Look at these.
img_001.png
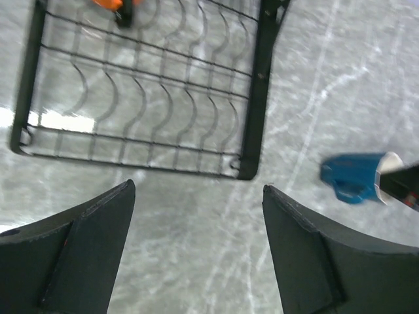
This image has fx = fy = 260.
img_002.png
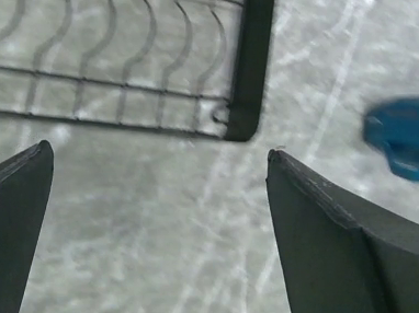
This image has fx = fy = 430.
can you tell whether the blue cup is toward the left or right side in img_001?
right
